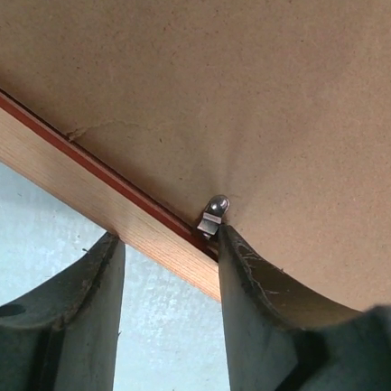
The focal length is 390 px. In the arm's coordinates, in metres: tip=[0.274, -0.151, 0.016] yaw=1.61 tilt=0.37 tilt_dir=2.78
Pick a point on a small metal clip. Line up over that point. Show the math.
Small metal clip: pixel (213, 214)
Going straight down, the gripper lands at: (176, 234)
Error right in the image ≈ 0.014 m
Error up in the image ≈ 0.008 m
Image right, in the arm's axes = (cos(yaw), sin(yaw)) = (cos(1.61), sin(1.61)) = (-0.039, 0.999)
Image up, in the arm's axes = (-sin(yaw), cos(yaw)) = (-0.999, -0.039)
Move = error right × image right + error up × image up = 0.014 × (-0.039, 0.999) + 0.008 × (-0.999, -0.039) = (-0.009, 0.014) m
Target = tip + move = (0.274, -0.151) + (-0.009, 0.014) = (0.265, -0.137) m
Length of the move = √((-0.009)² + 0.014²) = 0.017 m
Lined up to begin with (within 0.02 m)? 0.017 < 0.02, so yes
